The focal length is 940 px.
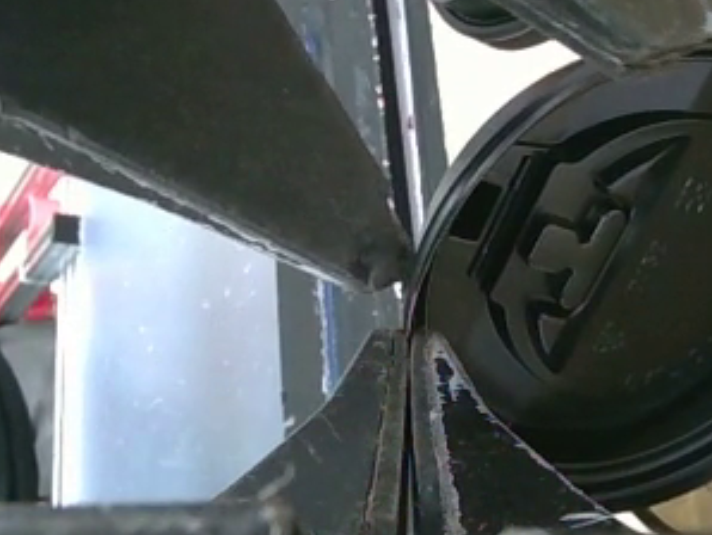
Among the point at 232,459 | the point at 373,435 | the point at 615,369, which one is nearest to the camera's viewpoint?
the point at 373,435

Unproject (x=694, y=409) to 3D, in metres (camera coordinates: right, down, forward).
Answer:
(0.060, 0.025, 0.164)

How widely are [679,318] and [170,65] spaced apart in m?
0.096

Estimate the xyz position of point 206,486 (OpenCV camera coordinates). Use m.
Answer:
(-0.090, 0.133, 0.584)

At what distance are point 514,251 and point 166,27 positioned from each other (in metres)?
0.068

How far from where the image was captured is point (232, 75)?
0.157 m

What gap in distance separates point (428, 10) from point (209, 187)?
0.315m

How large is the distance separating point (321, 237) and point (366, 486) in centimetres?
7.0

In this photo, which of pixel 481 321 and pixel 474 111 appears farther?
pixel 474 111

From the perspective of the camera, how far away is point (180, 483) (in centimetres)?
62.0

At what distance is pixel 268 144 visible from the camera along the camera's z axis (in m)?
0.154

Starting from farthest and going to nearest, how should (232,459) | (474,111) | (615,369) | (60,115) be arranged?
(232,459) → (474,111) → (615,369) → (60,115)

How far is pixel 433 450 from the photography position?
95mm

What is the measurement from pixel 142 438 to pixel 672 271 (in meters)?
0.588

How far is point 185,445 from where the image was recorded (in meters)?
0.623

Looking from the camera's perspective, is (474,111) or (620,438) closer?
(620,438)

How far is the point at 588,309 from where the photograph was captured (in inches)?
6.19

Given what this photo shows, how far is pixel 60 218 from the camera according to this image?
2.948ft

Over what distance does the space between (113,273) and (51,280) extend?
0.221m

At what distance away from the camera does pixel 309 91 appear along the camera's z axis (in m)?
0.162

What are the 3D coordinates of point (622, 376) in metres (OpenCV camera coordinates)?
(0.047, 0.019, 0.163)

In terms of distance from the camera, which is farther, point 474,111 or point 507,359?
point 474,111

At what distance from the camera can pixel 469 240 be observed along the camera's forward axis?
148 millimetres
